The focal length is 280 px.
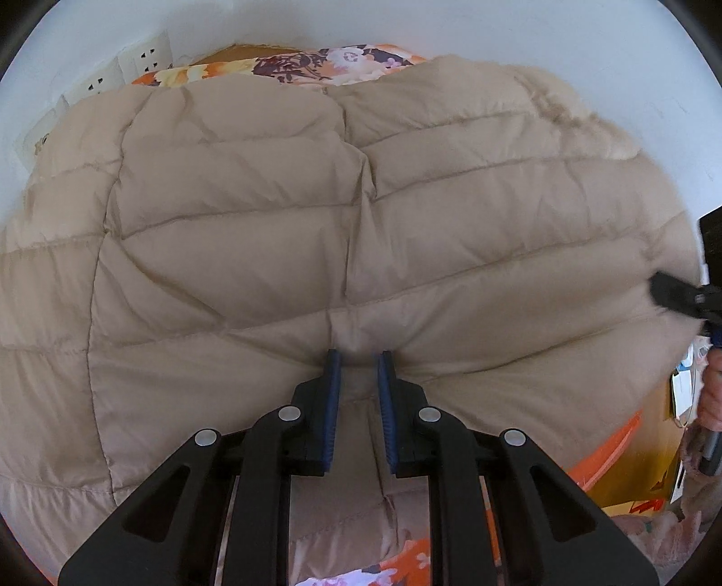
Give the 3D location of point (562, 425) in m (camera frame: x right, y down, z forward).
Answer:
(0.100, 0.064, 0.099)

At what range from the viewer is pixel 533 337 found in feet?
0.408

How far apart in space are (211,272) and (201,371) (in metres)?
0.046

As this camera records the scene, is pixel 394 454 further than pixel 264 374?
No

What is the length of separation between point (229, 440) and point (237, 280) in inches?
2.95

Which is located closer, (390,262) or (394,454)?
(394,454)

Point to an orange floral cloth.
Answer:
(316, 65)

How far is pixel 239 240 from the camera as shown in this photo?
0.125 meters

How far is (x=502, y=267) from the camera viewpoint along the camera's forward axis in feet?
0.428

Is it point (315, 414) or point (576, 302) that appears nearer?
point (315, 414)

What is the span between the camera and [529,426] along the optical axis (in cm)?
10.1

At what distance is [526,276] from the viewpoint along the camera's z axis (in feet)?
0.418

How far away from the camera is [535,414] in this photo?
104 mm

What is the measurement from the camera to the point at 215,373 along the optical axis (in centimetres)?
10.5

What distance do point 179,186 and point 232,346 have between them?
0.309 feet

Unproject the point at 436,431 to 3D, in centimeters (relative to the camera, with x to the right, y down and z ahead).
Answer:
(2.2, 3.8, 6.9)

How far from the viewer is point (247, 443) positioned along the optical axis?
0.205 ft

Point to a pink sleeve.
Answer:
[671, 535]

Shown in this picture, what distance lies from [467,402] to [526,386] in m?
0.033
